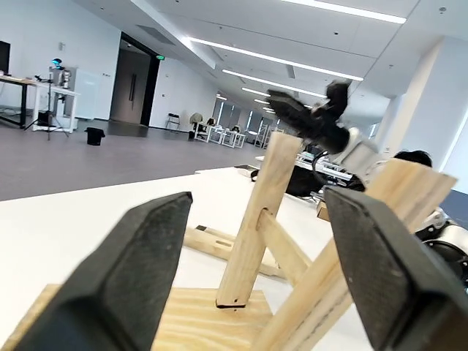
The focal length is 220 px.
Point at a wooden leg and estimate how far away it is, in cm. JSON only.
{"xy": [241, 272], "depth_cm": 26.3}
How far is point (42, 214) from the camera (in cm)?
35.6
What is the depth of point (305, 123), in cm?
38.9
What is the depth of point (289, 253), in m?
0.19
